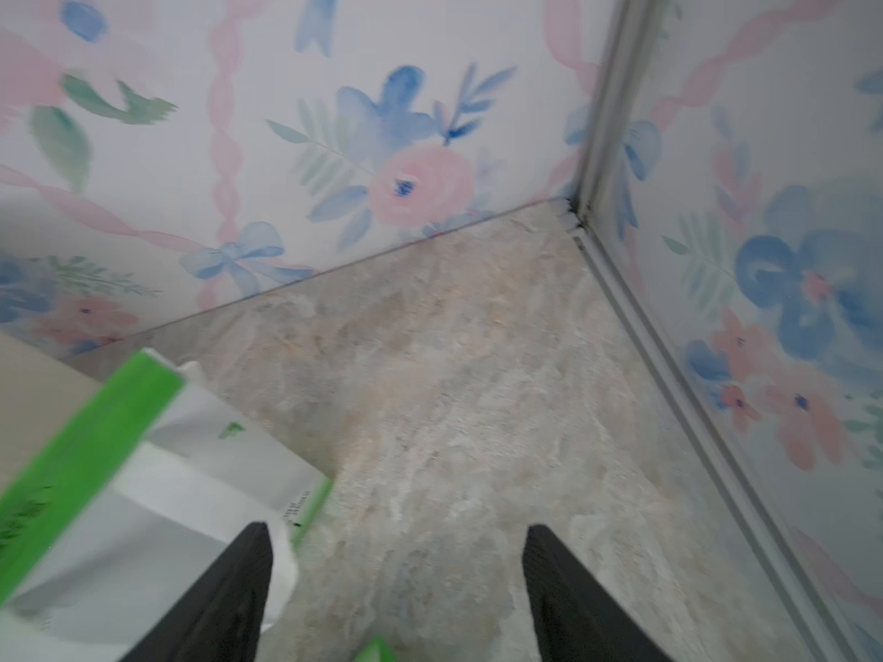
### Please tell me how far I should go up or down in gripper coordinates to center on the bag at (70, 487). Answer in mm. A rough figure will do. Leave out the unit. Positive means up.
-60

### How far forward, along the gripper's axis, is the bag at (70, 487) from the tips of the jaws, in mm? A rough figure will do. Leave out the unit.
69

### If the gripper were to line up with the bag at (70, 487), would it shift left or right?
left

